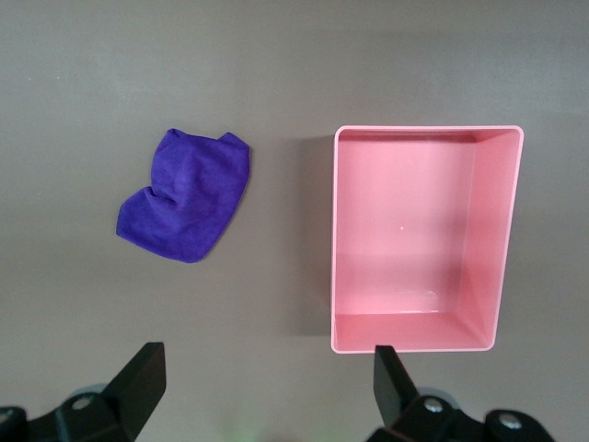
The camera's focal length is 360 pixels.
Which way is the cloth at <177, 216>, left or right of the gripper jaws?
Left
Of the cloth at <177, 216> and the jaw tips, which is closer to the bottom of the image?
The jaw tips
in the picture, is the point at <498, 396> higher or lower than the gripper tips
Lower
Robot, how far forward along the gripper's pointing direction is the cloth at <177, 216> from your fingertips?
38.4 cm
